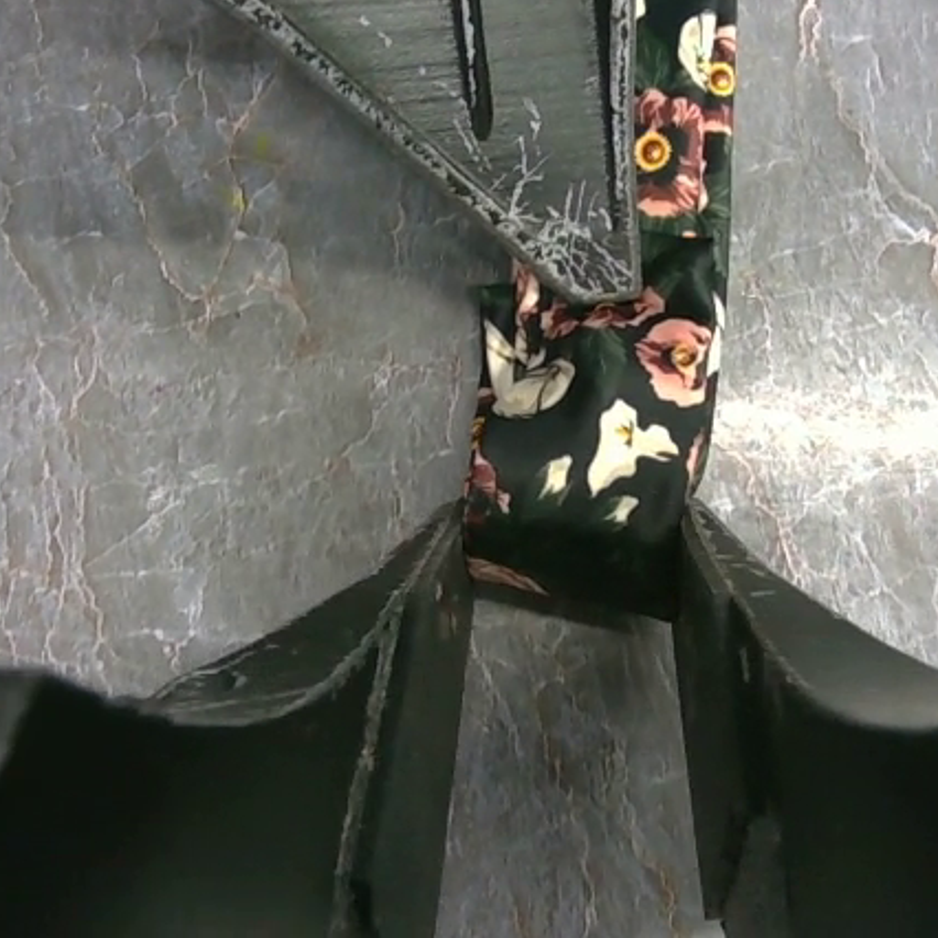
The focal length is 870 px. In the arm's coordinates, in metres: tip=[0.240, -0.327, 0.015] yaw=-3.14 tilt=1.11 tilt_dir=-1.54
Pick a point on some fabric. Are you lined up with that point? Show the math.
Fabric: pixel (593, 426)
Spot straight below the gripper: (573, 520)
Error right in the picture ≈ 0.004 m
Error up in the picture ≈ 0.014 m
Picture right, in the arm's axes = (cos(yaw), sin(yaw)) = (cos(-3.14), sin(-3.14)) = (-1.000, -0.002)
Picture up, in the arm's axes = (-sin(yaw), cos(yaw)) = (0.002, -1.000)
Move = error right * picture right + error up * picture up = 0.004 * (-1.000, -0.002) + 0.014 * (0.002, -1.000) = (-0.004, -0.014) m
New position = tip + move = (0.240, -0.327) + (-0.004, -0.014) = (0.236, -0.341) m
Length of the move = sqrt((-0.004)^2 + (-0.014)^2) = 0.015 m
Lined up (within 0.02 m)? 0.015 < 0.02, so yes
